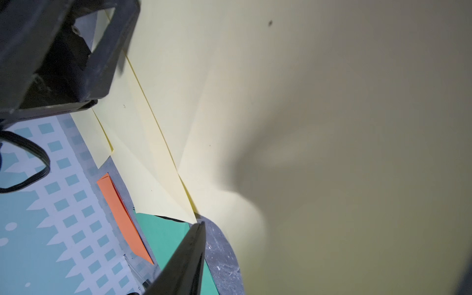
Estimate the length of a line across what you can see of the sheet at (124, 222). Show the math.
True span ≈ 20.6 cm
Endpoints: (102, 177), (142, 258)
Span in the image = √((142 - 102)² + (258 - 177)²) = 90 px
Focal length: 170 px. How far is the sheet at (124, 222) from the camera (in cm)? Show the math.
Distance from the camera = focal length · true span / span in the image = 170 · 20.6 / 90 = 38.9 cm
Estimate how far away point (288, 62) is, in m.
0.063
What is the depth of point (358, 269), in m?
0.074
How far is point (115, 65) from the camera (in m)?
0.130
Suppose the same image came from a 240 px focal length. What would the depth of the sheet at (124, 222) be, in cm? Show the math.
Distance from the camera = focal length · true span / span in the image = 240 · 20.6 / 90 = 54.9 cm
